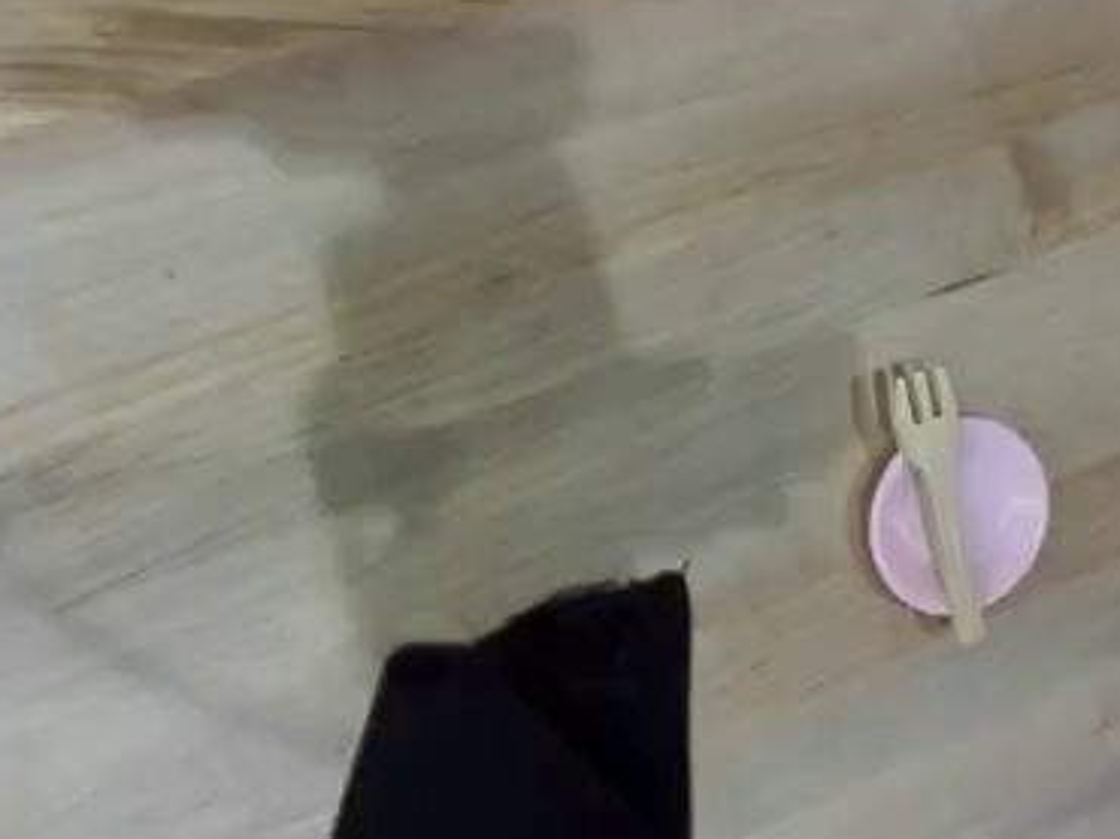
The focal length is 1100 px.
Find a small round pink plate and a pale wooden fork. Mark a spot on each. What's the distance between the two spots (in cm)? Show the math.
Small round pink plate: pixel (1000, 474), depth ≈ 43.9 cm
Pale wooden fork: pixel (921, 386), depth ≈ 41.0 cm
Offset across the image ≈ 4.9 cm
Depth offset = 43.9 − 41.0 = 2.9 cm
Straight-line distance = √(offset across the image² + depth offset²) = √(4.9² + 2.9²) = 5.7 cm
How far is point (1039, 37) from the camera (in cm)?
41.4
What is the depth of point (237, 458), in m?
0.357
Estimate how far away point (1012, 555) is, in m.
0.447
